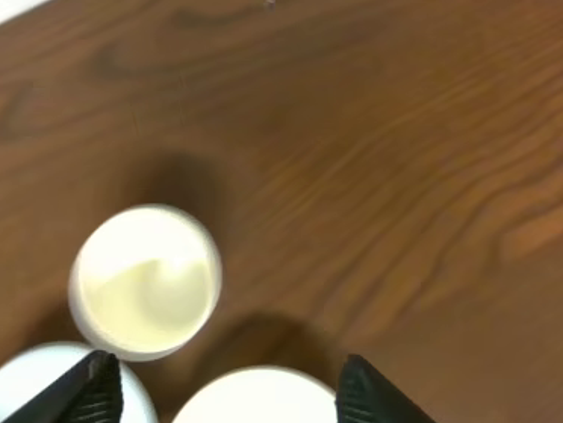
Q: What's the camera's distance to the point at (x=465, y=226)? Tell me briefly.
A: From the lens, the point at (x=465, y=226) is about 35.6 centimetres away.
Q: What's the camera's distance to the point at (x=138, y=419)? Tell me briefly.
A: From the lens, the point at (x=138, y=419) is about 31.5 centimetres away.
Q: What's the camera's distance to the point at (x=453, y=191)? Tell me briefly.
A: From the lens, the point at (x=453, y=191) is about 36.2 centimetres away.
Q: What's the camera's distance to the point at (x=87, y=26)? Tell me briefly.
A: From the lens, the point at (x=87, y=26) is about 38.7 centimetres away.
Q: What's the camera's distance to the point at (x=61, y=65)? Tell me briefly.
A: From the lens, the point at (x=61, y=65) is about 37.8 centimetres away.
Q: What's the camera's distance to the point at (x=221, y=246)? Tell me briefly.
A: From the lens, the point at (x=221, y=246) is about 34.7 centimetres away.
